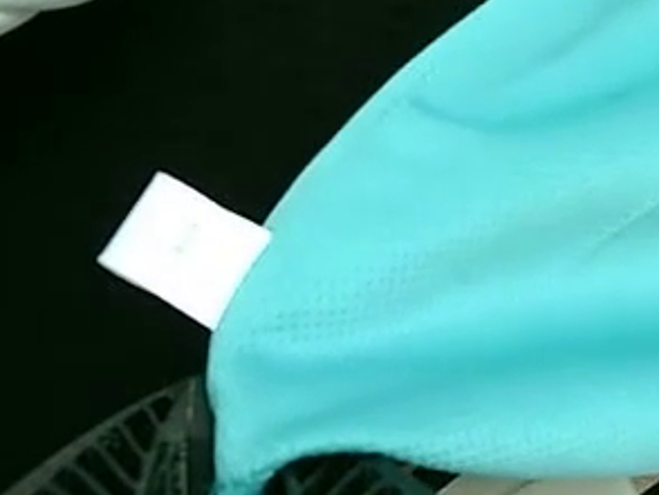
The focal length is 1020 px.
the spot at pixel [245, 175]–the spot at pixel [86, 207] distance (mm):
36
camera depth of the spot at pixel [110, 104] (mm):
217
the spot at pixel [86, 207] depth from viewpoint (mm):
227
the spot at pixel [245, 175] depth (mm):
223
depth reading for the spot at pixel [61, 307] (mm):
237
